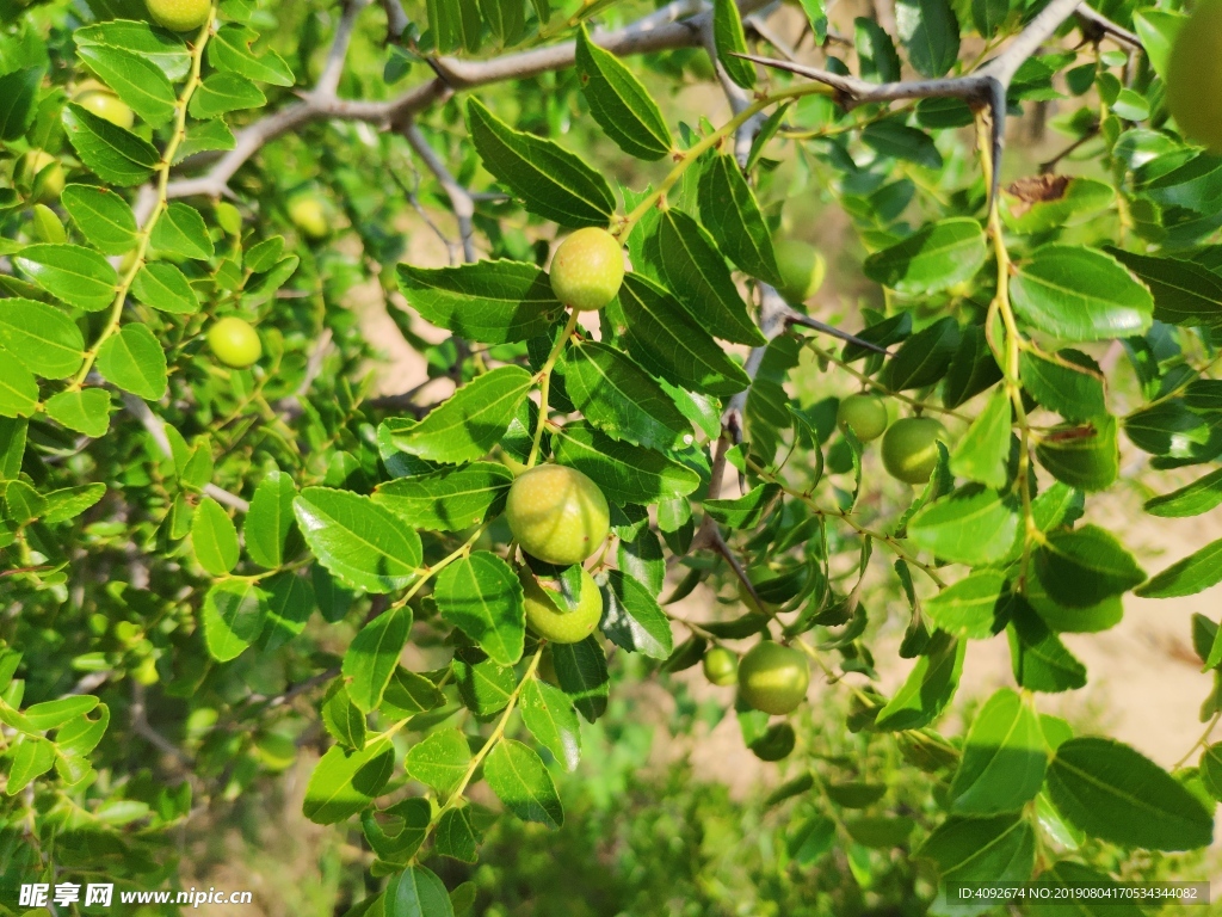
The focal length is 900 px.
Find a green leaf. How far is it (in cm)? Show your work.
Pixel: (482, 300)
Edge pixels: (400, 288), (562, 309)
Apparent span = √((562 - 400)² + (309 - 288)²) = 163 px
Physical span ≈ 3.0 cm
Distance = focal length · physical span / apparent span = 900 · 3.0 / 163 = 16.6 cm
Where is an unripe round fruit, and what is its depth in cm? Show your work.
Pixel: (557, 514)
Edge pixels: (512, 485), (602, 543)
Apparent span = √((602 - 512)² + (543 - 485)²) = 107 px
Physical span ≈ 1.9 cm
Distance = focal length · physical span / apparent span = 900 · 1.9 / 107 = 16.0 cm
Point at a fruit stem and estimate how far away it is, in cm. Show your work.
Pixel: (158, 207)
Edge pixels: (73, 391), (213, 5)
Apparent span = √((213 - 73)² + (391 - 5)²) = 411 px
Physical span ≈ 9.6 cm
Distance = focal length · physical span / apparent span = 900 · 9.6 / 411 = 21.0 cm
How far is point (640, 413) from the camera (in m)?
0.165
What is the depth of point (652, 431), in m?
0.164
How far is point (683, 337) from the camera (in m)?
0.160
